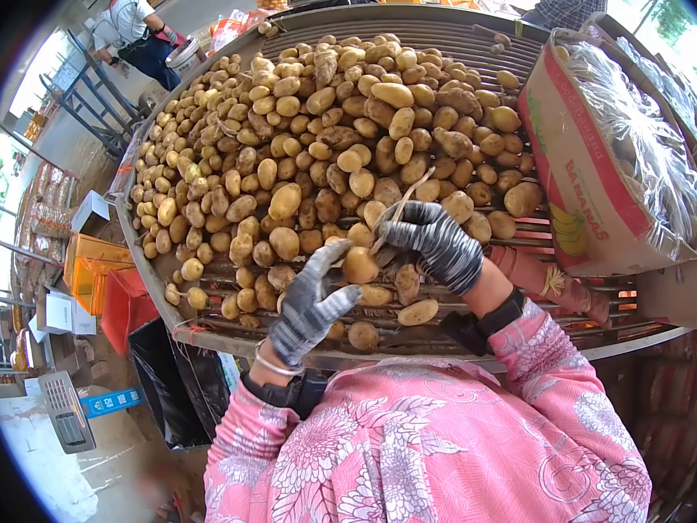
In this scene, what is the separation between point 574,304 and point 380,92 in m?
0.527

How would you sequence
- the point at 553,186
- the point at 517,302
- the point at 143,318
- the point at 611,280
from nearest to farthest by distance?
1. the point at 517,302
2. the point at 553,186
3. the point at 611,280
4. the point at 143,318

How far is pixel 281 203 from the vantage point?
0.457 meters

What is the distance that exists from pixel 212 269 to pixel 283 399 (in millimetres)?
382

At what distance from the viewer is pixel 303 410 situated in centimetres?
29.0

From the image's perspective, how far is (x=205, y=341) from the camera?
1.507 ft

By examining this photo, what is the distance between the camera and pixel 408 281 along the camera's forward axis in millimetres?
423

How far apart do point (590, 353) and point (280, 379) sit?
539 millimetres

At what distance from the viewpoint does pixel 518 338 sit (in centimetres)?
24.9

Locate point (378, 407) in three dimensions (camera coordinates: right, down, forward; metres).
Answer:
(0.026, 0.138, 0.225)

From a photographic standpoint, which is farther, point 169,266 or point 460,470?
point 169,266

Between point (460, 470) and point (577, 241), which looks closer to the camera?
point (460, 470)

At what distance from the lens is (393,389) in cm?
24.2

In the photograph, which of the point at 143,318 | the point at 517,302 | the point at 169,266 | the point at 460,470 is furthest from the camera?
the point at 143,318

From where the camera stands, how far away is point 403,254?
31.6 centimetres

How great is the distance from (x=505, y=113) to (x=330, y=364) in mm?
598

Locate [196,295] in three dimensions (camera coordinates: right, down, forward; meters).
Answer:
(-0.329, 0.070, 0.503)

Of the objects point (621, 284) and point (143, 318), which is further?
point (143, 318)

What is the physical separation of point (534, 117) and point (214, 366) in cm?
104.4

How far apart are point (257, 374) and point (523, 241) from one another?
1.637 ft

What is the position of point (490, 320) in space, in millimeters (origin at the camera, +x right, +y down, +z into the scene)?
(158, 66, 265)

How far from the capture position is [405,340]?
17.54 inches

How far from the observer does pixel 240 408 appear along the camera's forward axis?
0.821ft
